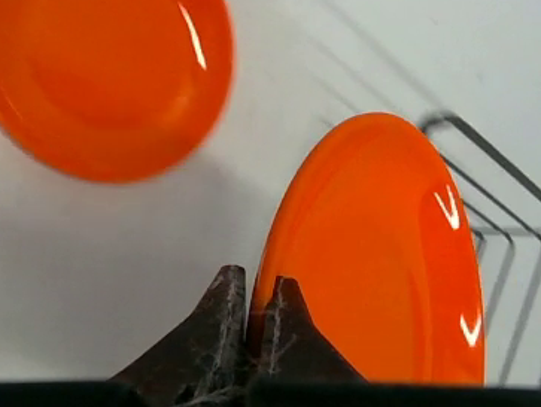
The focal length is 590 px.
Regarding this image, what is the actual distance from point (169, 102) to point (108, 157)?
0.168 ft

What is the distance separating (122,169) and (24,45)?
8.2cm

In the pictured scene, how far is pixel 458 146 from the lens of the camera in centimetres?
53.7

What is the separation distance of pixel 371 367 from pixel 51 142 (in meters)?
0.213

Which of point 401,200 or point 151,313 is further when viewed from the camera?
point 151,313

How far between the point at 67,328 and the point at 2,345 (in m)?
0.036

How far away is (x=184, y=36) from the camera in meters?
0.358

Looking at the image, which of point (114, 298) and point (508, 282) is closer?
point (114, 298)

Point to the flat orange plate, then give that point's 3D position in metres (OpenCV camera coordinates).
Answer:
(99, 36), at (-0.095, -0.092, 0.328)

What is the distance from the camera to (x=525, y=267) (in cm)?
63.4

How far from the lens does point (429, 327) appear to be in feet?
0.697

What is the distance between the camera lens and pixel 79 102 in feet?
1.065

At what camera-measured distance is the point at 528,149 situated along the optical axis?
61.2 cm

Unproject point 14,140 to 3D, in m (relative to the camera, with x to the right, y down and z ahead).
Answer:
(-0.135, -0.033, 0.312)

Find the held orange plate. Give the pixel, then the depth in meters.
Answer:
[382,261], 0.195 meters

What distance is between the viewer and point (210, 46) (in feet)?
1.199

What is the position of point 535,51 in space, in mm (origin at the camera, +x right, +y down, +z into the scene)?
(274, -157, 600)

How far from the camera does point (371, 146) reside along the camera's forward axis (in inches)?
7.46

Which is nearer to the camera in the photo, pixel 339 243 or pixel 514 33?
pixel 339 243
